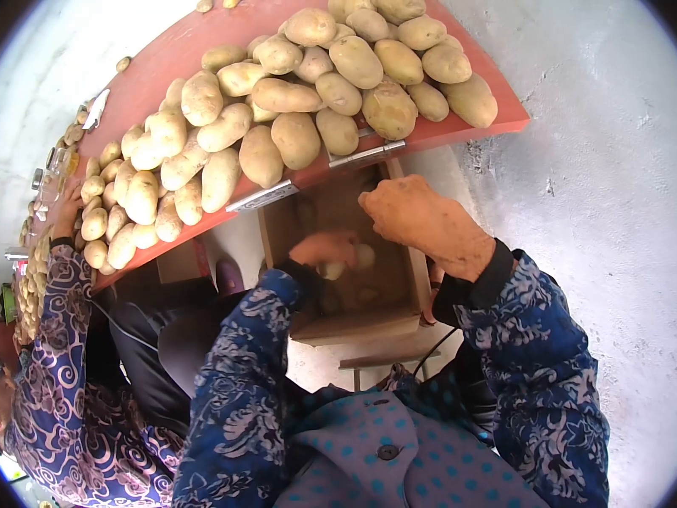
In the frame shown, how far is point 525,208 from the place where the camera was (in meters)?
0.41

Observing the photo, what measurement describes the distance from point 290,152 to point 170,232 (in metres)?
0.21

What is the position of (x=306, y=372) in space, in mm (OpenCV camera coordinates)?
(-96, 357, 723)

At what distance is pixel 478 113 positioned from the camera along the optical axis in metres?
0.25

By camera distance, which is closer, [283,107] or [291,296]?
[283,107]

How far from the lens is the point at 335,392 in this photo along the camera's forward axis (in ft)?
1.26

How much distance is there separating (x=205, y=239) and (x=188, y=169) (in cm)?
53.8

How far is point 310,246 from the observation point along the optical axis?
1.196ft

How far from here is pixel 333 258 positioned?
0.40m

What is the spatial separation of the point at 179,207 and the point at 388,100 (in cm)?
30.8

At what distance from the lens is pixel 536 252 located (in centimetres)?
40.6

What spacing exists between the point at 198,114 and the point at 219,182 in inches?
3.82

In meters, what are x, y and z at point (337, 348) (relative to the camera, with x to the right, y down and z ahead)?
(-0.005, 0.274, 0.720)

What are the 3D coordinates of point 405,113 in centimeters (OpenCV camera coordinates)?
(7.7, -16.4, 26.5)

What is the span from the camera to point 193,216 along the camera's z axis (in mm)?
326

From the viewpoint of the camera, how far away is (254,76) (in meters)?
0.26

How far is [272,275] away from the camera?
0.34 metres

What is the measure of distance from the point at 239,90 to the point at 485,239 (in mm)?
325

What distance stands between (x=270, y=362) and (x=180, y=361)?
0.450 ft
